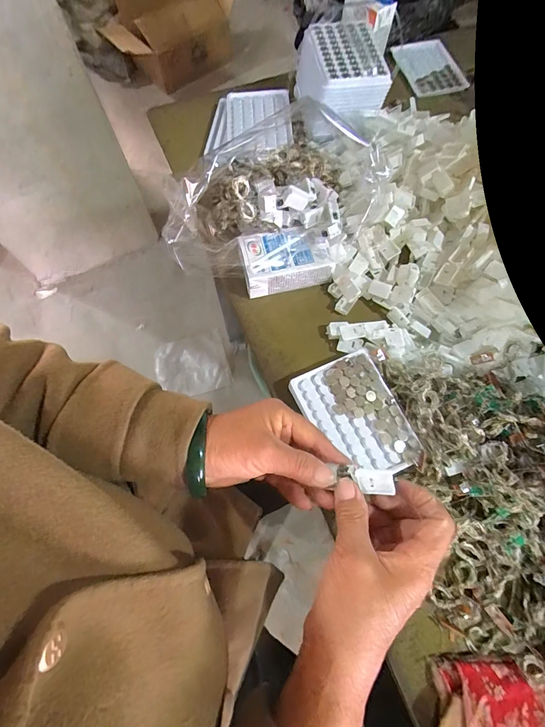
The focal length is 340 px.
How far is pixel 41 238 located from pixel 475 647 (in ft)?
4.317

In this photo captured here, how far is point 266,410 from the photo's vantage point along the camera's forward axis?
28.3 centimetres

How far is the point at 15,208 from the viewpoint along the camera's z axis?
3.058ft

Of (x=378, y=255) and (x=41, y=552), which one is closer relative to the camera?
(x=41, y=552)

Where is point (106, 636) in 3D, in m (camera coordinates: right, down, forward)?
(-0.087, 0.143, 0.181)

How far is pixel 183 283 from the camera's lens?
4.091ft

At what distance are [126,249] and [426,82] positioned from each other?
3.334 feet

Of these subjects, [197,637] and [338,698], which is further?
[197,637]

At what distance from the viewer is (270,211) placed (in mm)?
391

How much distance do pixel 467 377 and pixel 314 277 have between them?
0.671 ft

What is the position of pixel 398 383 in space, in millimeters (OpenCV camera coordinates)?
(140, 22, 382)

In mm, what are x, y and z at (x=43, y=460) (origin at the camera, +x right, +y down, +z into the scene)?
(-122, 52, 183)

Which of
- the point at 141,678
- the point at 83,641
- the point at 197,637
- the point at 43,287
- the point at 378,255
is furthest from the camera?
the point at 43,287

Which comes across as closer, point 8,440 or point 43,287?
point 8,440

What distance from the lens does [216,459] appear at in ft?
0.838

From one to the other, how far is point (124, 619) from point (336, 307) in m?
0.353

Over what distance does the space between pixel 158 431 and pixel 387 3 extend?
619 millimetres

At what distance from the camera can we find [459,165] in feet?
1.366

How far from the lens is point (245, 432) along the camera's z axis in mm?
260

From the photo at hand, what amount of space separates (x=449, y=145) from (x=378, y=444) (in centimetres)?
36.8

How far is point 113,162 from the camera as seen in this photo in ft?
3.125

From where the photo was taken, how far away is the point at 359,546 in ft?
0.757

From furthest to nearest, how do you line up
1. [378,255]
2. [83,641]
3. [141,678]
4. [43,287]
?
[43,287]
[378,255]
[141,678]
[83,641]
